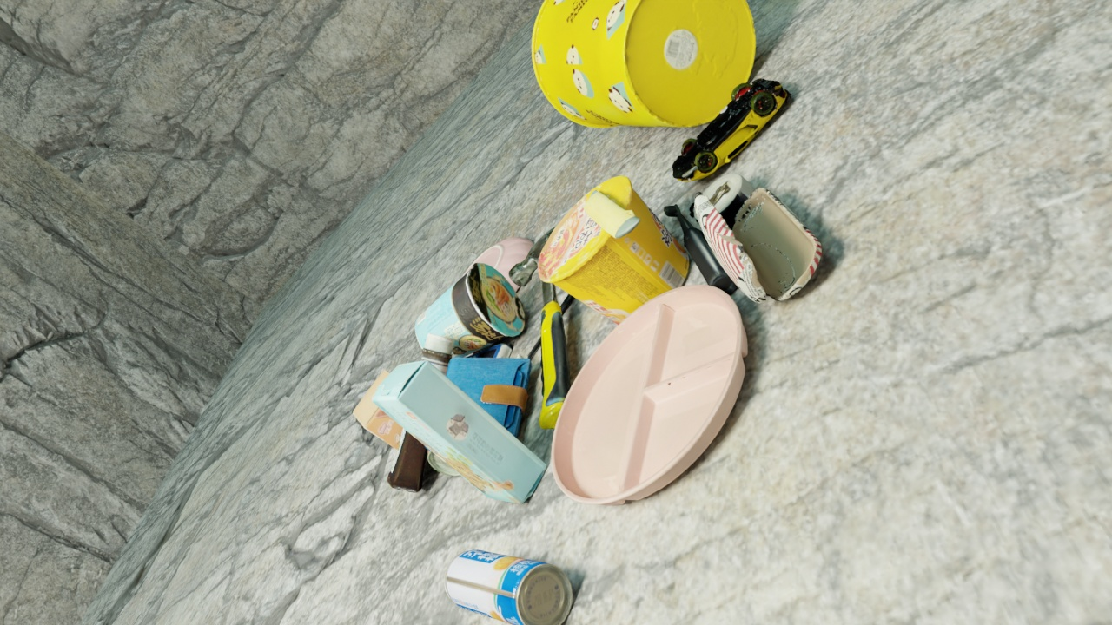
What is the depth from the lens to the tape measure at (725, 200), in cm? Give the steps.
Opposite edges: (702, 191), (733, 224)
Actual size across the line of sight ≈ 4.7 cm
Size in the image = sqrt((733 - 702)^2 + (224 - 191)^2) = 45 px
Focal length ≈ 800 px
Depth = focal length * actual size / size in the image = 800 * 4.7 / 45 = 83.6 cm
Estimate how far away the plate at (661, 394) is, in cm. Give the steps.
Opposite edges: (731, 297), (570, 497)
Actual size across the line of sight ≈ 23.3 cm
Size in the image = sqrt((731 - 570)^2 + (497 - 297)^2) = 257 px
Depth = focal length * actual size / size in the image = 800 * 23.3 / 257 = 72.5 cm
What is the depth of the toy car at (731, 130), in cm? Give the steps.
Opposite edges: (776, 81), (681, 181)
Actual size across the line of sight ≈ 15.7 cm
Size in the image = sqrt((776 - 681)^2 + (181 - 81)^2) = 138 px
Depth = focal length * actual size / size in the image = 800 * 15.7 / 138 = 91.0 cm
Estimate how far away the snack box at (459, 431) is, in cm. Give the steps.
Opposite edges: (389, 373), (531, 496)
Actual size across the line of sight ≈ 18.8 cm
Size in the image = sqrt((531 - 389)^2 + (496 - 373)^2) = 188 px
Depth = focal length * actual size / size in the image = 800 * 18.8 / 188 = 80.0 cm
